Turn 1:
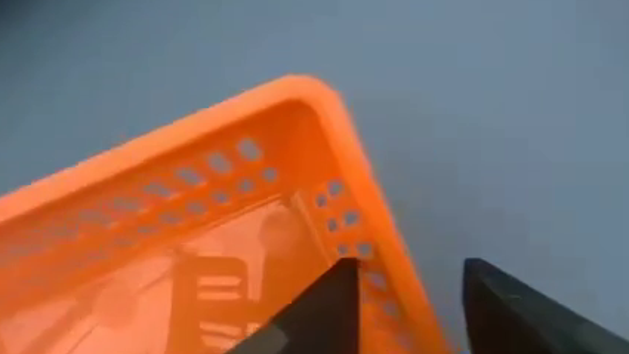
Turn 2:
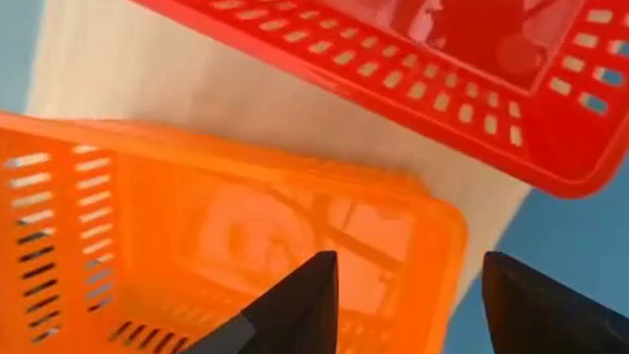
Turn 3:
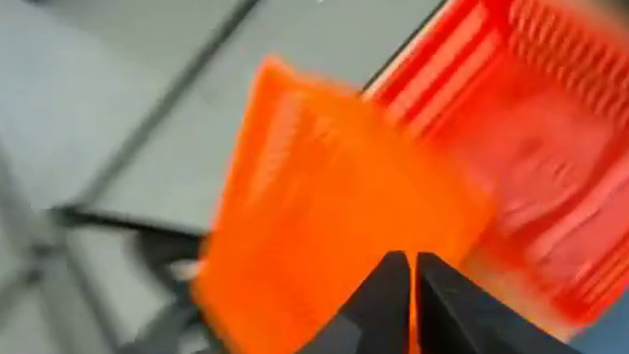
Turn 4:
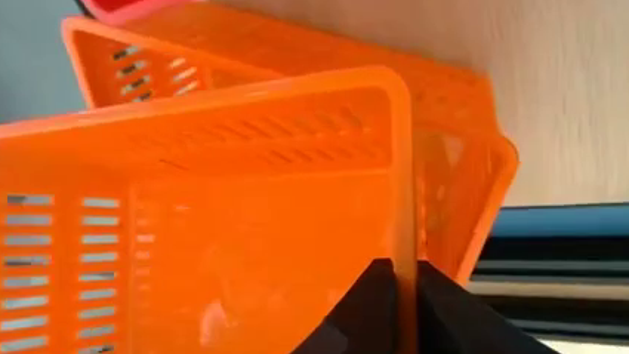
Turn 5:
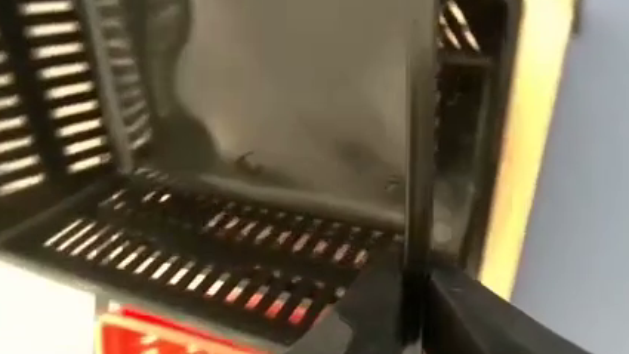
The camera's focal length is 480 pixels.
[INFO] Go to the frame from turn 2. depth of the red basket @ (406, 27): 16.4 cm.
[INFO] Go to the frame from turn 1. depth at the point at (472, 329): 9.0 cm.
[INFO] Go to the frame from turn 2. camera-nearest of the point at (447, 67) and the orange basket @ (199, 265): The point at (447, 67).
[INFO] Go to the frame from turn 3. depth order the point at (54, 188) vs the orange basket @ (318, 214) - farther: The point at (54, 188).
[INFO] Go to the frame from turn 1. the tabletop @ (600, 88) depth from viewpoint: 14.5 cm.
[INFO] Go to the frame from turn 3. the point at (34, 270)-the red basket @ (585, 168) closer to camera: The red basket @ (585, 168).
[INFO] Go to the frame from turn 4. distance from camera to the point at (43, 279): 16.1 cm.
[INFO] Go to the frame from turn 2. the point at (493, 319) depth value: 9.3 cm.
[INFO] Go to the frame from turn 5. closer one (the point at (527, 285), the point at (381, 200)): The point at (381, 200).
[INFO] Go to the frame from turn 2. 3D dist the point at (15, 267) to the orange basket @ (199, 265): 6.7 cm.
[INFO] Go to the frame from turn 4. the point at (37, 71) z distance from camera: 162.3 cm.
